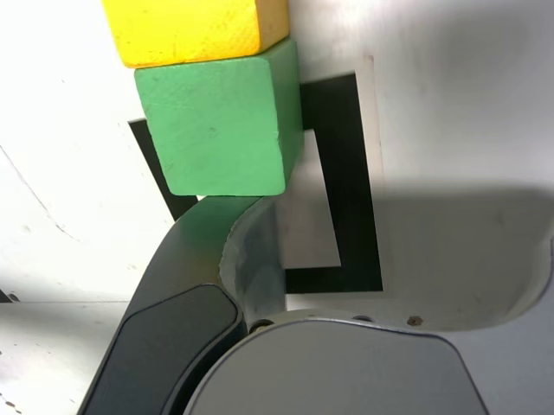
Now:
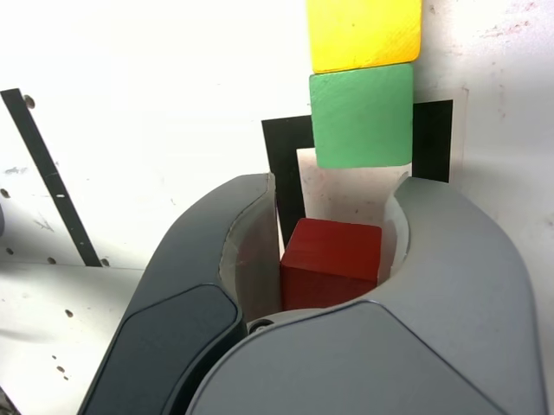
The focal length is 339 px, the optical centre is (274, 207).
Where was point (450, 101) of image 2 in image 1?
[352, 75]
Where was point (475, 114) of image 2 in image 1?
[387, 90]
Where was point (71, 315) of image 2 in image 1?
[1, 352]
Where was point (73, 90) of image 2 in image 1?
out of view
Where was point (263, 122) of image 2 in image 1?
[131, 124]
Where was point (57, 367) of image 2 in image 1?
[6, 403]
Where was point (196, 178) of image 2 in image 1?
[76, 199]
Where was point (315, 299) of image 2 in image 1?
hidden
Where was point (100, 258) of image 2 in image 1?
[7, 294]
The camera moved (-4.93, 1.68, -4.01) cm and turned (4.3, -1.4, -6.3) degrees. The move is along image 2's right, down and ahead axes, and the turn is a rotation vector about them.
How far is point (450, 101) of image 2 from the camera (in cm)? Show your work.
In image 1: (352, 75)
Lens distortion: small
With the camera's turn undone = (352, 75) rotated by (-4.3, 1.4, 6.3) degrees = (371, 112)
Shift in x = 371 − 450 = -79 px
Pixels from centre = 371 − 274 = 97 px
Depth = (focal length × move right − pixels from centre × move ahead) / shift = (339 × (-4.93) − 97 × (-4.01)) / (-79) = (-1671.27 − (-388.97)) / (-79) = -1282.3 / (-79) = 16.2 cm
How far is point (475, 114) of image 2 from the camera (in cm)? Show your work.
In image 1: (387, 90)
Lens distortion: small
With the camera's turn undone = (387, 90) rotated by (-4.3, 1.4, 6.3) degrees = (404, 130)
Shift in x = 404 − 475 = -71 px
Pixels from centre = 404 − 274 = 130 px
Depth = (focal length × move right − pixels from centre × move ahead) / shift = (339 × (-4.93) − 130 × (-4.01)) / (-71) = (-1671.27 − (-521.3)) / (-71) = -1149.97 / (-71) = 16.2 cm
